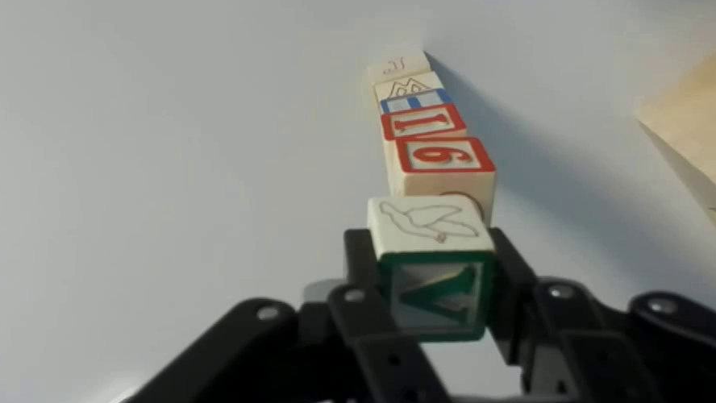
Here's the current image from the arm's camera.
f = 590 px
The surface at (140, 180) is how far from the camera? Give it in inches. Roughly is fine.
14 inches.
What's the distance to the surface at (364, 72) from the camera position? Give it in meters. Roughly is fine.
0.32 meters.
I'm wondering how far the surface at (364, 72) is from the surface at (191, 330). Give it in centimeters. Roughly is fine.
22 centimeters.
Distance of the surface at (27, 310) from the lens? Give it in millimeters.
396 millimeters.
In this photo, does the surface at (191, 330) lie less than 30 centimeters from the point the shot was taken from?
No.
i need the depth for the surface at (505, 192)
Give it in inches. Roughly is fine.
14 inches.
